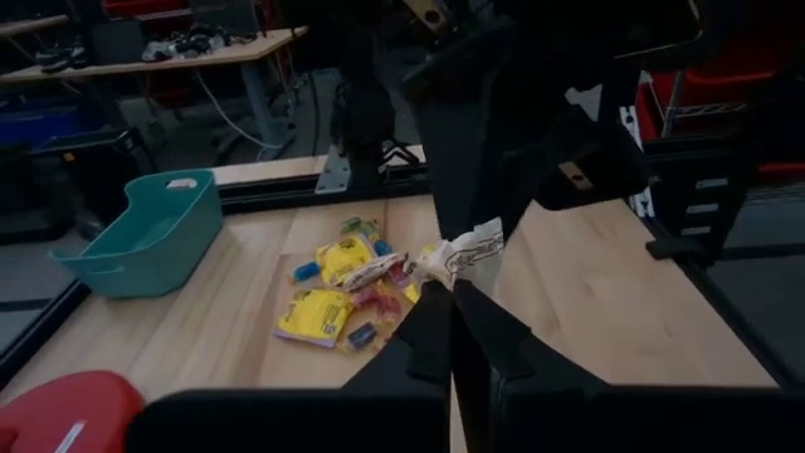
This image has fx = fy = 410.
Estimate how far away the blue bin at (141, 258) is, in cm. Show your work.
Physical size ≈ 20.0 cm
Edge pixels: (93, 289), (213, 181)
Size in the image = √((213 − 93)² + (289 − 181)²) = 161 px
Distance = focal length × physical size ÷ size in the image = 410 × 20.0 ÷ 161 = 50.9 cm
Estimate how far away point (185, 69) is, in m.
2.80
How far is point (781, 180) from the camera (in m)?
1.58
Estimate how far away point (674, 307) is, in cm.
40.1
